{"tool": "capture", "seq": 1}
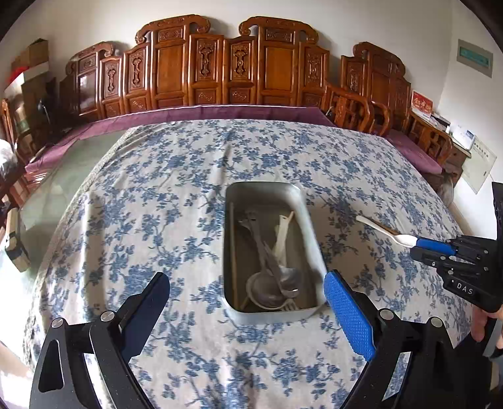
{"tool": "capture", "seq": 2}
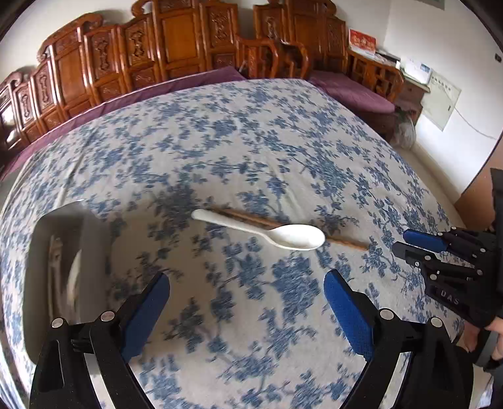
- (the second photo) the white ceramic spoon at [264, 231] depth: 233 mm
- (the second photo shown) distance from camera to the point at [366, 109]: 807 mm
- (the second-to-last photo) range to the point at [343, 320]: 83 mm
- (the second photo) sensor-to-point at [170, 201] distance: 263 mm
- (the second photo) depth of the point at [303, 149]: 342 mm
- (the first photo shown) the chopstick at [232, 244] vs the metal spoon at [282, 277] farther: The chopstick
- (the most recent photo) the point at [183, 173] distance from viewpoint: 295 mm
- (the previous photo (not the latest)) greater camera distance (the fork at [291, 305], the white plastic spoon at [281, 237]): The white plastic spoon
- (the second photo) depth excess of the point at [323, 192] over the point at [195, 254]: 62 mm
